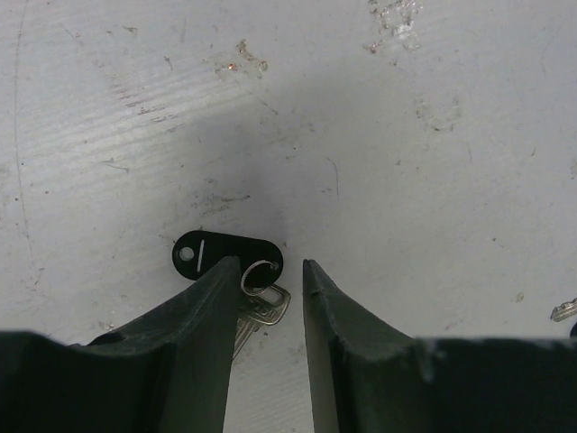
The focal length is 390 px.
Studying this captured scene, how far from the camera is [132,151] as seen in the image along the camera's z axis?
0.519 ft

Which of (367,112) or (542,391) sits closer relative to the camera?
(542,391)

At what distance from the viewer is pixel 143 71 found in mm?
153

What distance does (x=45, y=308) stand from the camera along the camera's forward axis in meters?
0.163

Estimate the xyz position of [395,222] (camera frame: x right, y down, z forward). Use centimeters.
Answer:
(5.1, 0.3, 18.7)

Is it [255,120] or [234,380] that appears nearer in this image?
[255,120]

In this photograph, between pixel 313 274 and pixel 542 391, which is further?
pixel 313 274

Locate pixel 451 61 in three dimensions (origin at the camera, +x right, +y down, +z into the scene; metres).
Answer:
(0.074, -0.070, 0.178)

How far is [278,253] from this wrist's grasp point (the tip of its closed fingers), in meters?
0.029

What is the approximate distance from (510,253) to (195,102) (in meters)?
0.174

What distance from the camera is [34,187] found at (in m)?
0.153

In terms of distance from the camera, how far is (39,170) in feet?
0.500

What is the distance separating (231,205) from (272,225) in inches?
0.81

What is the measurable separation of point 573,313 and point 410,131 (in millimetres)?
146

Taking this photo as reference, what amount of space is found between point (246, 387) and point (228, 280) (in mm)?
94

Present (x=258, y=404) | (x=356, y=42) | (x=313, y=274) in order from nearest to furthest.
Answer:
(x=313, y=274)
(x=356, y=42)
(x=258, y=404)

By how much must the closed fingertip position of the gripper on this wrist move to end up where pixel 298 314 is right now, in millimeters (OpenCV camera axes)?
(12, 28, 37)

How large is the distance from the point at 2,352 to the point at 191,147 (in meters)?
0.137

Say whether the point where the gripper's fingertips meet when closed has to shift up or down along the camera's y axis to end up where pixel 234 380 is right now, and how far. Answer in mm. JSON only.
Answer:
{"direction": "down", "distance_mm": 60}

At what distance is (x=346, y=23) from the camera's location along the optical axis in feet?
0.543

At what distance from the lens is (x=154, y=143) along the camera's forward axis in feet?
0.523

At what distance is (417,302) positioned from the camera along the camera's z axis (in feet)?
0.651

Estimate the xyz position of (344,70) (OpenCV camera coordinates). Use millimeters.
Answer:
(24, -63, 169)

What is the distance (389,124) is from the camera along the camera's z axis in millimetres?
178

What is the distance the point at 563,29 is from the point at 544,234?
10.0 cm

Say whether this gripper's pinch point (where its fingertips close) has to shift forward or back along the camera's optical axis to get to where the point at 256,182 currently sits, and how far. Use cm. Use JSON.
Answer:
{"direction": "forward", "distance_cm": 2.2}

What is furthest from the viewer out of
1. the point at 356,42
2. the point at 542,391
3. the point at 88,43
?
the point at 356,42
